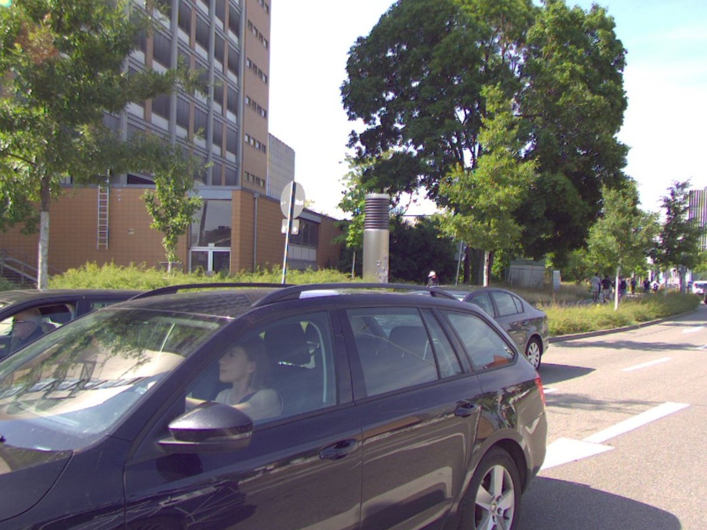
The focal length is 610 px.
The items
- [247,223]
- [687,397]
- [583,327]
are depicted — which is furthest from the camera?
[247,223]

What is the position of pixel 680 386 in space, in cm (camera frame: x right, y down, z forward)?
(469, 172, 968)

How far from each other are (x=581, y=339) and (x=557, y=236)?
78.8 ft

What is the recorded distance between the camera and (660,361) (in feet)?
41.8

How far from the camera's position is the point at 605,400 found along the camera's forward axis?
328 inches

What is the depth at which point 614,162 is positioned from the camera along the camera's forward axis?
3589 centimetres

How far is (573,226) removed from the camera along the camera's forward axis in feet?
132

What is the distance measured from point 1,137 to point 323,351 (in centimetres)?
554

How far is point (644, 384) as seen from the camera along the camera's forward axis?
31.8 feet

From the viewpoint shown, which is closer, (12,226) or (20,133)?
(20,133)

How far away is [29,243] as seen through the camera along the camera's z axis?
27.6 metres

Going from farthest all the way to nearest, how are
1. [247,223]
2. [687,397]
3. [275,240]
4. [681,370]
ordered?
[275,240] → [247,223] → [681,370] → [687,397]

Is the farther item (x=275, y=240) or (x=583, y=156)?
(x=583, y=156)

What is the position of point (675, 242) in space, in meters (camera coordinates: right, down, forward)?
(16.36, -1.07, 34.47)

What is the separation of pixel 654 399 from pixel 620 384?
4.21 feet

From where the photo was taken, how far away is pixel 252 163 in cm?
6159

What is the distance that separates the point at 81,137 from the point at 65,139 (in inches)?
16.8

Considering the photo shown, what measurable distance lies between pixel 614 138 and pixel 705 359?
79.4ft

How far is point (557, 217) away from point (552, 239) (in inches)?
92.7

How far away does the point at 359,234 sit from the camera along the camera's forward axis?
87.0 feet

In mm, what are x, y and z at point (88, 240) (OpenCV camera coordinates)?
(-12416, -1096, 27322)

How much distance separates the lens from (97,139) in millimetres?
7294

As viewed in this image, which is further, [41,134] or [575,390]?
[575,390]
